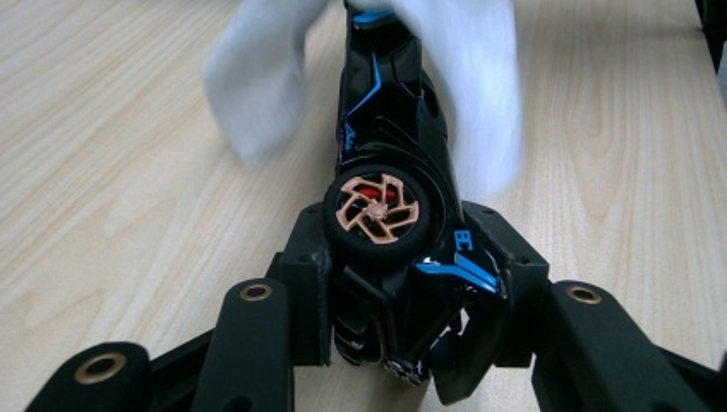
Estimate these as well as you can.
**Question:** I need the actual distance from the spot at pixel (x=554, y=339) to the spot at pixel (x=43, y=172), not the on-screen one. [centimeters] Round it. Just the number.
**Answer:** 19

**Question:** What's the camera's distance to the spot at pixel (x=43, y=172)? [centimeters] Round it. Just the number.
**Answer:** 15

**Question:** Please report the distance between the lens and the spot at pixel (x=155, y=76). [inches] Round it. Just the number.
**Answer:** 7

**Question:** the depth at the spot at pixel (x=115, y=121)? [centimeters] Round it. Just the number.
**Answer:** 17

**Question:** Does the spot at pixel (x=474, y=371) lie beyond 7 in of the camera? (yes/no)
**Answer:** No

